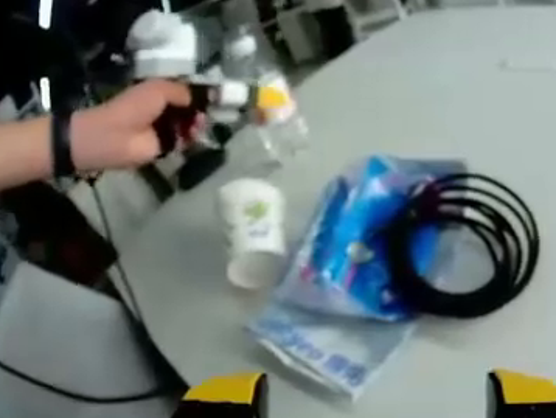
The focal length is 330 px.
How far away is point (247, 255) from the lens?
0.866 ft

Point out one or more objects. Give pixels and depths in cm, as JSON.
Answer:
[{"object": "blue packet", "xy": [353, 254], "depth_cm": 23.3}, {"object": "paper cup", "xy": [249, 227], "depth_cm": 27.1}]

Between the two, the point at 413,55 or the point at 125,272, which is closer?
the point at 125,272

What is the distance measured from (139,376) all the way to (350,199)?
0.965 ft

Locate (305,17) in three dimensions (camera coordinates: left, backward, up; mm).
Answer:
(-189, -3515, 2302)

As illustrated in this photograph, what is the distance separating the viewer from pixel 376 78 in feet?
1.803

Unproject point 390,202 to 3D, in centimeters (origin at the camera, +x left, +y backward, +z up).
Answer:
(-9.0, -25.4, 0.5)

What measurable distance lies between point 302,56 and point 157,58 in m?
4.010

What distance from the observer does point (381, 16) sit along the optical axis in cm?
241.1

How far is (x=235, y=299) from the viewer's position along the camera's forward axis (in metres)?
0.301

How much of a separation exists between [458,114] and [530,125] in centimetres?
9.4

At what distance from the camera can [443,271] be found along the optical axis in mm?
204

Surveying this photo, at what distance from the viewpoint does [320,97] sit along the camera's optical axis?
59.6 cm

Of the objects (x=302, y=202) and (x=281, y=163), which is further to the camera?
(x=281, y=163)

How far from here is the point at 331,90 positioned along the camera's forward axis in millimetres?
596

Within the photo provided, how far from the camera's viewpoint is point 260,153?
520 millimetres

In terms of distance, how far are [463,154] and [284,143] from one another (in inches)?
8.77

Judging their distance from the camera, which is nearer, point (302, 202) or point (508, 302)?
point (508, 302)
